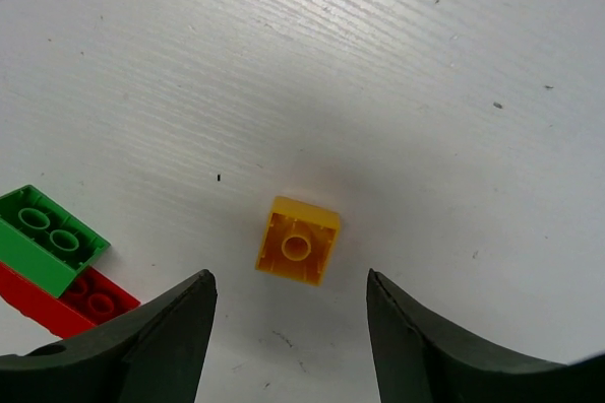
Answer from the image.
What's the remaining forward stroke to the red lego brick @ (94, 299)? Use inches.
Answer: Looks like 0.8 in.
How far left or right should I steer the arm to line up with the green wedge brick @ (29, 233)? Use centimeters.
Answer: For the green wedge brick @ (29, 233): 12.1 cm to the left.
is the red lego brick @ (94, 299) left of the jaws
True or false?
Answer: True
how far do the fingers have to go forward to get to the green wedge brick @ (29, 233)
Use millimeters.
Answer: Approximately 32 mm.
